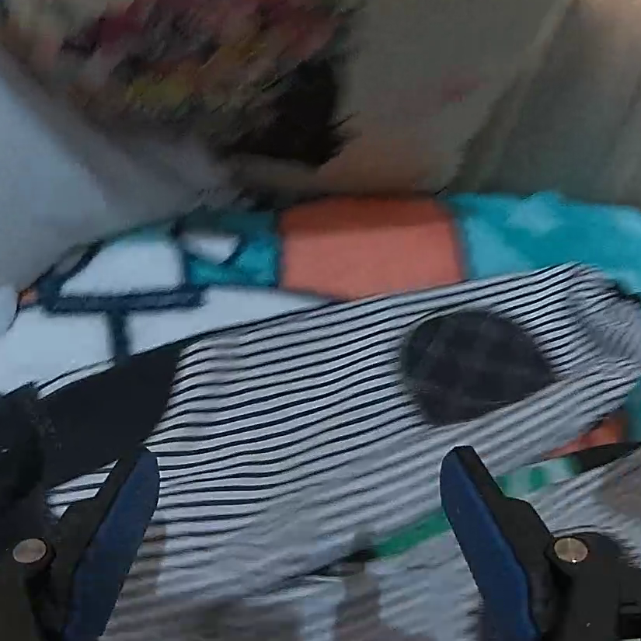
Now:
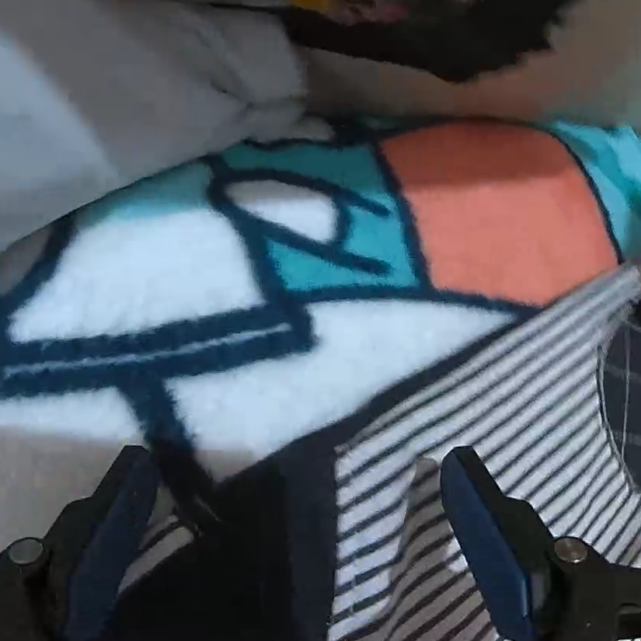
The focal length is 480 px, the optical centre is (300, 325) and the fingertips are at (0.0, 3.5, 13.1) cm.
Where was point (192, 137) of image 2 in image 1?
[162, 205]
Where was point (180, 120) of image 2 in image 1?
[154, 195]
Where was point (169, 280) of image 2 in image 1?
[139, 272]
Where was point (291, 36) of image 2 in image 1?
[212, 150]
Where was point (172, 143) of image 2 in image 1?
[149, 206]
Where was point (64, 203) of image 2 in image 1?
[91, 230]
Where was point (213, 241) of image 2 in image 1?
[164, 255]
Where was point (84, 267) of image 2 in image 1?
[100, 264]
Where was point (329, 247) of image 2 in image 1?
[226, 261]
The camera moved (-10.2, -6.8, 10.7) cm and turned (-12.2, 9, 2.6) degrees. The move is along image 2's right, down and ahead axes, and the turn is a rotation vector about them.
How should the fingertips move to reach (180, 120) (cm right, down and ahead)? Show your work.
Match in image 1: (154, 195)
Lens distortion: too large to triangulate
Depth: about 13.4 cm
Right of the camera: about -3.7 cm
Down from the camera: about -6.3 cm
From the fingertips = (right, down, depth) - fingertips = (-3.7, -6.3, 13.4) - (0.0, 3.5, 13.1) = (-3.7, -9.8, 0.3) cm
Between the fingers? no
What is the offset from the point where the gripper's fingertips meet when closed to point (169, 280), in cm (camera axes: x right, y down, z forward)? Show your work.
Match in image 1: (139, 272)
Lens distortion: too large to triangulate
Depth: about 13.7 cm
Right of the camera: about -3.9 cm
Down from the camera: about -1.3 cm
From the fingertips = (right, down, depth) - fingertips = (-3.9, -1.3, 13.7) - (0.0, 3.5, 13.1) = (-3.9, -4.8, 0.6) cm
Between the fingers? no
